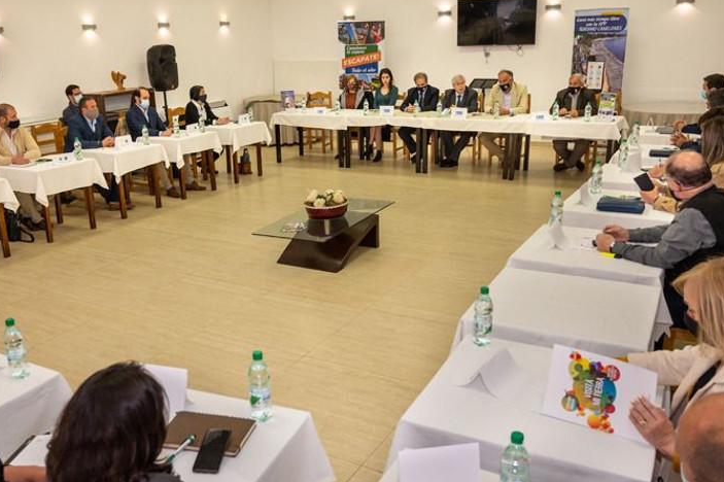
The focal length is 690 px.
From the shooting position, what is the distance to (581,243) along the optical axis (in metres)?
3.74

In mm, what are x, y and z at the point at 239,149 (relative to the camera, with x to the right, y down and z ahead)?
(-1654, -1227, 9306)

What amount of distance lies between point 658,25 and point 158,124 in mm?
7075

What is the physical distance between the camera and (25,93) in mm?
8534

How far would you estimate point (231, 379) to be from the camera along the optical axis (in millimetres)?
3736

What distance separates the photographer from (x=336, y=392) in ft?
11.8

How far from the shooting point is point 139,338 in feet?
13.9

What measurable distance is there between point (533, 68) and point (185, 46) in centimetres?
550

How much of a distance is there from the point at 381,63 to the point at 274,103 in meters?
1.98

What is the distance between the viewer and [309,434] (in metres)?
2.18

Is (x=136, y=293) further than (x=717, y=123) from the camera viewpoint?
Yes

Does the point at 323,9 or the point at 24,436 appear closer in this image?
the point at 24,436

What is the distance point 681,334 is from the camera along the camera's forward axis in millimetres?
3324

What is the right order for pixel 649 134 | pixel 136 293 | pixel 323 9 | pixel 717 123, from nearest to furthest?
pixel 717 123, pixel 136 293, pixel 649 134, pixel 323 9

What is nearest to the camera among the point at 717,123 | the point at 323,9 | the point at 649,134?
the point at 717,123

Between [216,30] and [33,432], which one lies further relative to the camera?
[216,30]

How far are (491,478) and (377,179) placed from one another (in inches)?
272

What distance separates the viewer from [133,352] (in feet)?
13.3

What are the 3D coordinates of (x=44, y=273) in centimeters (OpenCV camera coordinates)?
(-254, 26, 543)

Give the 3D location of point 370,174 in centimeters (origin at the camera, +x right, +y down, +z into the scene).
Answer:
(10, -85, 891)

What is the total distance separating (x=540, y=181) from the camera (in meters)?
8.33

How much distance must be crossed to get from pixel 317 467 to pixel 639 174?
13.7ft

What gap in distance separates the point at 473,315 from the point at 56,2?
827 centimetres
